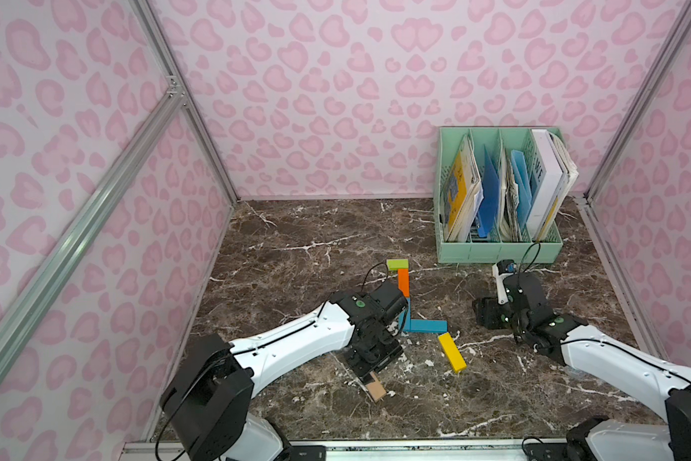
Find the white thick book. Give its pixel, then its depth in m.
(552, 195), 0.967 m
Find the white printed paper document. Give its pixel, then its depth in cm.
(461, 207), 97.8 cm
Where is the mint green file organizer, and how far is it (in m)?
(499, 195), 0.958 m
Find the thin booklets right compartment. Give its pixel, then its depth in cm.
(556, 209), 99.2 cm
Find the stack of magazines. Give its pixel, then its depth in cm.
(508, 225), 102.8 cm
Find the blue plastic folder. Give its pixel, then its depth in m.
(486, 225), 1.144 m
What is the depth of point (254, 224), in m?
1.17
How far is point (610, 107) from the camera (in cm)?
103.4
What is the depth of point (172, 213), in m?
0.96
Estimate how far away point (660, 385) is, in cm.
46.4
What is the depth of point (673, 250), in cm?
93.3
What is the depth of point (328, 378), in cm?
86.5
